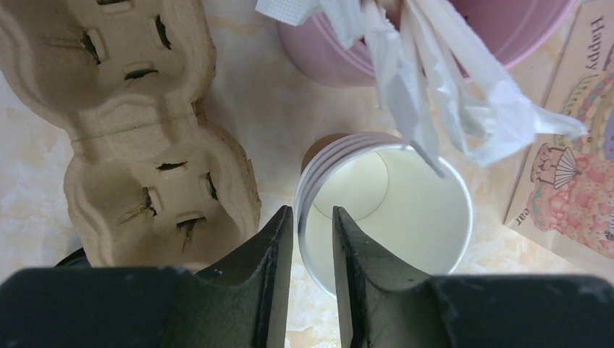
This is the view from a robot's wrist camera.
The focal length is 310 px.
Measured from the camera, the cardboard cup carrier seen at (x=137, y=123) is 177 millimeters away.
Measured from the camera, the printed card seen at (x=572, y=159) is 250 millimeters away.
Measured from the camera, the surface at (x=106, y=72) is 204 millimeters away.
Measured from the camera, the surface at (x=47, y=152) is 243 millimeters away.
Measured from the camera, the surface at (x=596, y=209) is 228 millimeters away.
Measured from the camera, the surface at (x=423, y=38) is 89 millimeters away.
